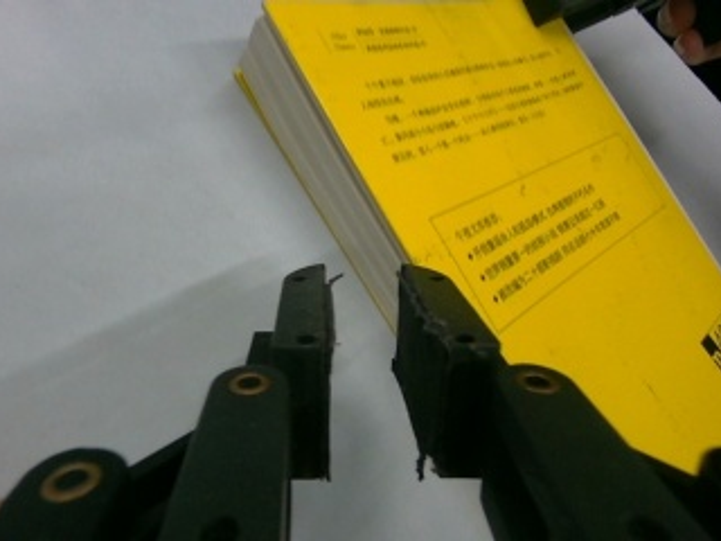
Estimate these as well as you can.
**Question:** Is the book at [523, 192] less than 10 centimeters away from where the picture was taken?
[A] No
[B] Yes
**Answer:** [A]

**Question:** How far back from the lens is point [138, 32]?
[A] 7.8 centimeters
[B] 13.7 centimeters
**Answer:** [B]

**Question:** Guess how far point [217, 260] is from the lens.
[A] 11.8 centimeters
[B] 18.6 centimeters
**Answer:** [A]

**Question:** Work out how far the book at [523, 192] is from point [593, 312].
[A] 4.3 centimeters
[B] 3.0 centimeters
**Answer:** [A]

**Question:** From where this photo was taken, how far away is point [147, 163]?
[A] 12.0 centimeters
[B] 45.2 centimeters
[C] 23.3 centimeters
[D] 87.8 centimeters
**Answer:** [A]

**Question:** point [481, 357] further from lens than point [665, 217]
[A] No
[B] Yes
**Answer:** [A]

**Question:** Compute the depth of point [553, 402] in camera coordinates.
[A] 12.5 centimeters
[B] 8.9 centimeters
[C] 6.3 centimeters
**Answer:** [C]

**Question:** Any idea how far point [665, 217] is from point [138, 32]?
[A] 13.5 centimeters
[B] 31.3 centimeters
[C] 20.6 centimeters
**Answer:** [C]

